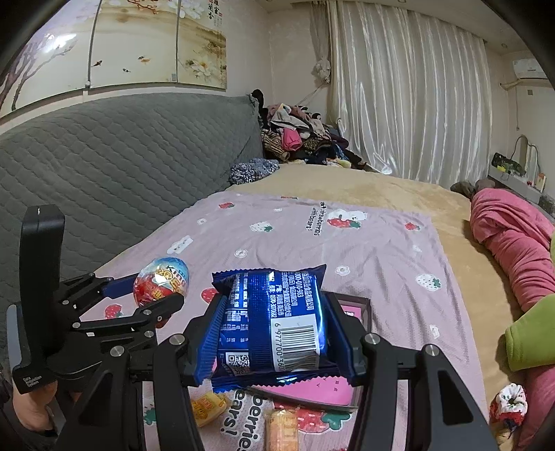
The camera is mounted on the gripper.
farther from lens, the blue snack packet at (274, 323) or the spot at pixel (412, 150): The spot at pixel (412, 150).
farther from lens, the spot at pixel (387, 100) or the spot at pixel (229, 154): The spot at pixel (387, 100).
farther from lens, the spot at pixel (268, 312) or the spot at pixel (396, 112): The spot at pixel (396, 112).
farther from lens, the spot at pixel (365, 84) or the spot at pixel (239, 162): The spot at pixel (365, 84).
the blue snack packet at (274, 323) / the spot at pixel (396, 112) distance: 2.54m.
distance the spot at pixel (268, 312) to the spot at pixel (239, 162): 1.37m.
